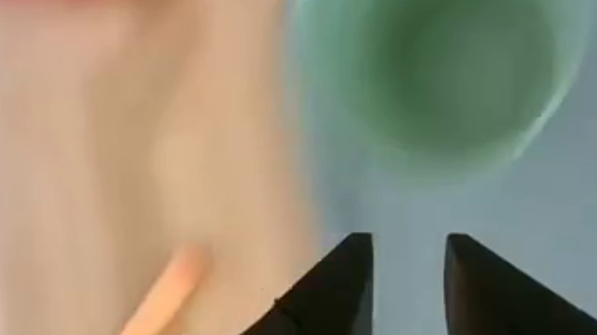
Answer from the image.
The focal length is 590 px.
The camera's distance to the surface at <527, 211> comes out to 263 millimeters.
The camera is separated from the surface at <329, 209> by 299 millimeters.
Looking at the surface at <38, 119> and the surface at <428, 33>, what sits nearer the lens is the surface at <428, 33>.
